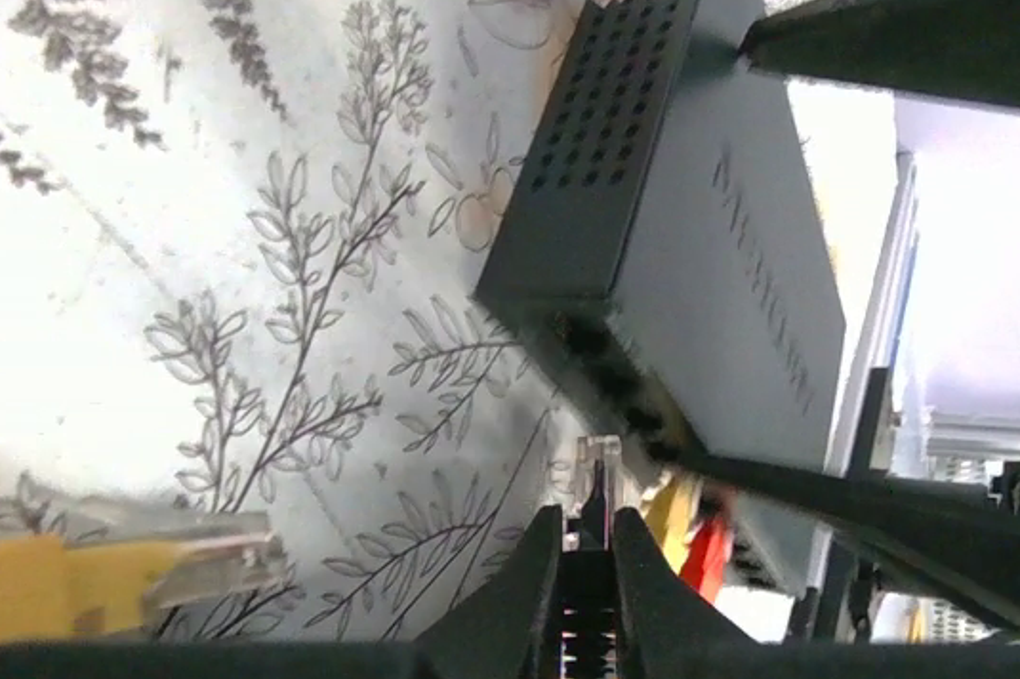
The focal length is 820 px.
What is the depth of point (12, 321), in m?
0.07
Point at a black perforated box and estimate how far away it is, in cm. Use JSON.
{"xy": [658, 283], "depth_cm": 13.7}
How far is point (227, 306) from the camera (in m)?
0.09
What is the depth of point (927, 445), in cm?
80.3
